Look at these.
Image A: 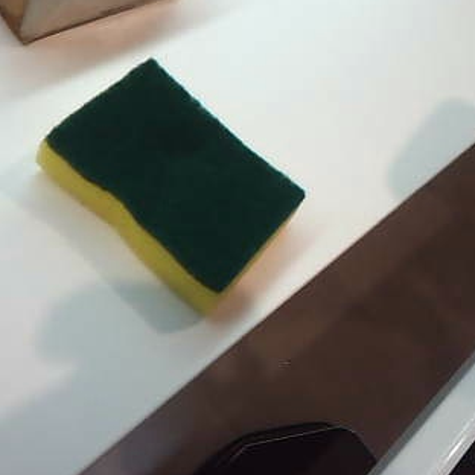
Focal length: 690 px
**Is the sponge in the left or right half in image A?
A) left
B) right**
A

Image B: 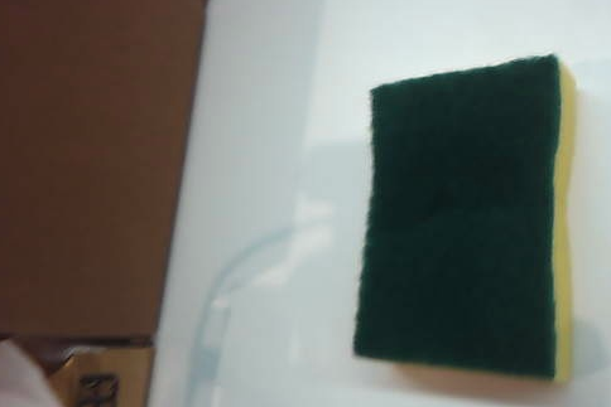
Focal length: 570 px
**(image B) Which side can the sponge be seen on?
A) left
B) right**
B

